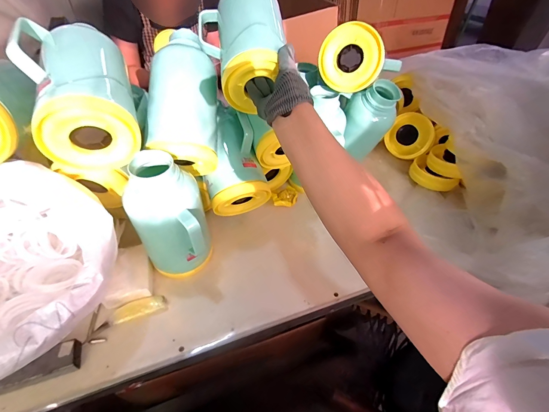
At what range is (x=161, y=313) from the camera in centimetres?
55.9

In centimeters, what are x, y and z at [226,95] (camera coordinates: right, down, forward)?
(-9.0, -20.6, 52.7)

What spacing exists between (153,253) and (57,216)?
0.171 m

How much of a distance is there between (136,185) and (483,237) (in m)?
0.761

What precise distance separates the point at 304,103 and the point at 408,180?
0.574m

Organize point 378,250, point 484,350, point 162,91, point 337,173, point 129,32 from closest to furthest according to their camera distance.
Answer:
point 484,350 < point 378,250 < point 337,173 < point 162,91 < point 129,32

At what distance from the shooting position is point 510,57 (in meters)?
0.655

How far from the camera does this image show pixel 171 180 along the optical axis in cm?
46.5

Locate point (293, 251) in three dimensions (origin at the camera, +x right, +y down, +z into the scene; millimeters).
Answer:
(49, 116, 725)

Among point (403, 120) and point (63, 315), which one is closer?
point (63, 315)

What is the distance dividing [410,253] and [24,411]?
62.4cm

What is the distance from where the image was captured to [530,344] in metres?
0.177

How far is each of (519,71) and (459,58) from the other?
139 millimetres

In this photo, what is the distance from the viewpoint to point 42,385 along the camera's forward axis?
464 mm

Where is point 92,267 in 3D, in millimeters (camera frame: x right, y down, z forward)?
(-267, 91, 415)

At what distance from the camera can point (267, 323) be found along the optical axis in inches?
22.33

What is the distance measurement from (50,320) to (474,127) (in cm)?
89.1

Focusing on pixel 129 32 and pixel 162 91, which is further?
pixel 129 32

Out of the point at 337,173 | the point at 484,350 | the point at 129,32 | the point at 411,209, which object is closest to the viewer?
the point at 484,350

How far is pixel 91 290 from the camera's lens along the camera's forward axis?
415mm

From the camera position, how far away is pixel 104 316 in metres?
0.548

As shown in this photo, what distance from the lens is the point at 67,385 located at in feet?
1.546

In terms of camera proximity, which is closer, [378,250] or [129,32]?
[378,250]
